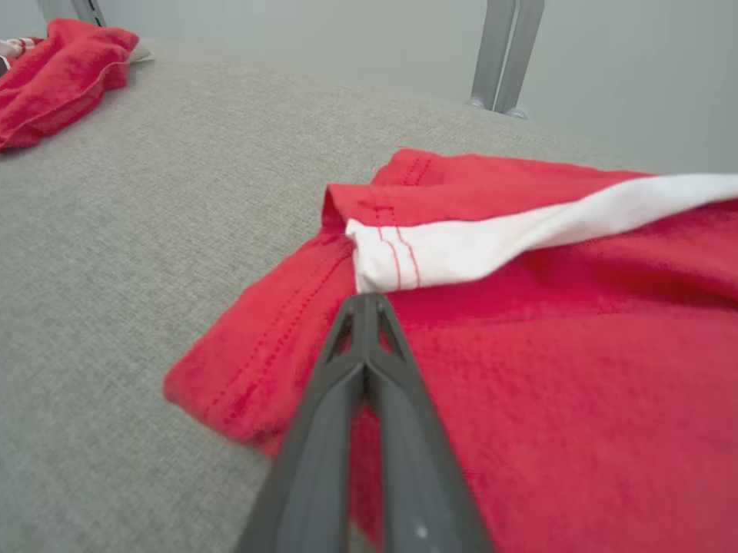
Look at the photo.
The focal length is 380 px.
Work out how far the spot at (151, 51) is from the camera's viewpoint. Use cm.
Somewhere near 38.9 cm.
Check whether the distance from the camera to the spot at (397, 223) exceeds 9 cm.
Yes.
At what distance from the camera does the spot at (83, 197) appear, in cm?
Maybe 20.1 cm.
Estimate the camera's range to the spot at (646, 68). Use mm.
That's 482 mm.
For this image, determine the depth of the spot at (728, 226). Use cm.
11.5 cm from the camera.
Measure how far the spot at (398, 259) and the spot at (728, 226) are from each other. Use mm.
Around 100 mm.
